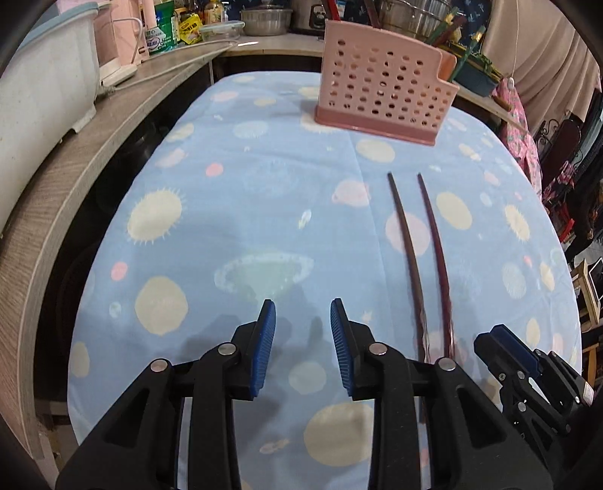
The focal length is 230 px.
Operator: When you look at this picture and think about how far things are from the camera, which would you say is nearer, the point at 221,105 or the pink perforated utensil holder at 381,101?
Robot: The pink perforated utensil holder at 381,101 is in front.
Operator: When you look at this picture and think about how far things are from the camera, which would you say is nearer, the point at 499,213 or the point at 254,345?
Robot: The point at 254,345 is in front.
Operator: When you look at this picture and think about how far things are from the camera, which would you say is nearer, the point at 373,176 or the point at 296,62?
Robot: The point at 373,176 is in front.
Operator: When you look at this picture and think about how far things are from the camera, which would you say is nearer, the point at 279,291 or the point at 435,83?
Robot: The point at 279,291 is in front.
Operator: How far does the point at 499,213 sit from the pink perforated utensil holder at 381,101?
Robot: About 22.0 cm, straight-line.
